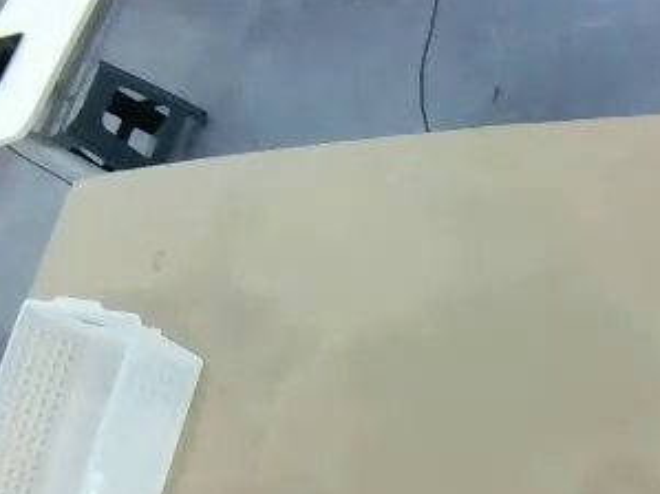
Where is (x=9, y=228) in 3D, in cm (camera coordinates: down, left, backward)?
(-10.7, 145.7, -345.7)

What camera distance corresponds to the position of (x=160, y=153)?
7.929 feet

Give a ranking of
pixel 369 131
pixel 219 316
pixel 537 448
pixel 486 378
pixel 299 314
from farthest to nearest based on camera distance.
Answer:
pixel 369 131, pixel 219 316, pixel 299 314, pixel 486 378, pixel 537 448

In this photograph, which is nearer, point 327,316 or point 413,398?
point 413,398

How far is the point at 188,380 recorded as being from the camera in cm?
59.8

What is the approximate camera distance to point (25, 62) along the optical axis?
1257mm

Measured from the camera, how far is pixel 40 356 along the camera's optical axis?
703mm

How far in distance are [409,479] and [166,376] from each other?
0.220m

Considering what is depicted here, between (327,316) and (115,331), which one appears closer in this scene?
(327,316)

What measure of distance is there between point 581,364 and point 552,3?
4.970 ft

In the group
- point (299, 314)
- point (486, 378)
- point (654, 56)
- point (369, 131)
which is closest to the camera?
point (486, 378)

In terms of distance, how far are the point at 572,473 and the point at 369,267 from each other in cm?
20.6

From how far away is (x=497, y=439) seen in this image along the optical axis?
415 mm

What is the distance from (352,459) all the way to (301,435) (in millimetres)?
49

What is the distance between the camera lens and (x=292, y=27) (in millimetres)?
2375

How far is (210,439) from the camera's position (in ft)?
1.865

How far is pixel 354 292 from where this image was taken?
0.532 meters

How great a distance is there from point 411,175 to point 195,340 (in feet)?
0.724

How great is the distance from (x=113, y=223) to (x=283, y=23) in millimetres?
1741

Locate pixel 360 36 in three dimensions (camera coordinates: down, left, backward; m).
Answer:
(-0.574, -0.076, -2.133)

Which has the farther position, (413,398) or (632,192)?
(413,398)

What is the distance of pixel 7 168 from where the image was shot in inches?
149.43

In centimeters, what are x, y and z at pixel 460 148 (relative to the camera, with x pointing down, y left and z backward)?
(-6.6, -8.5, -52.3)
